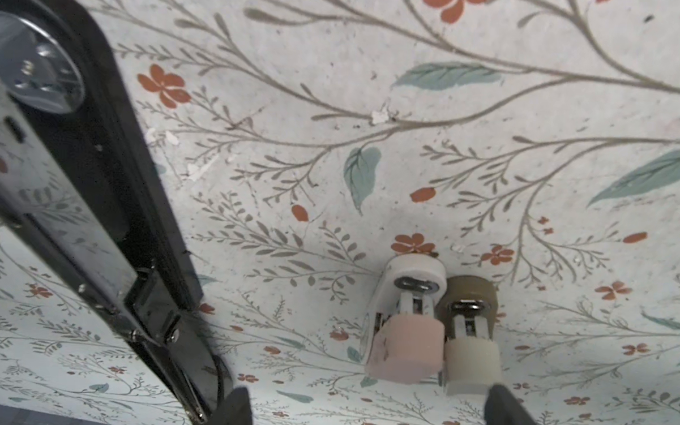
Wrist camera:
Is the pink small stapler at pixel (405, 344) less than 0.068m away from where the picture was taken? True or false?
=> false
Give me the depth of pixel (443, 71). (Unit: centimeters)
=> 10.2cm
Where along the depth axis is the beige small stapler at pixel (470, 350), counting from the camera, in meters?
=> 0.150m
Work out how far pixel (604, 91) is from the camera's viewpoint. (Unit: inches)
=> 3.9in
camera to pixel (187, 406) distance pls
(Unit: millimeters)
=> 259mm
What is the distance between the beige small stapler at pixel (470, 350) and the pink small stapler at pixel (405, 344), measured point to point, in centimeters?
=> 2.9cm
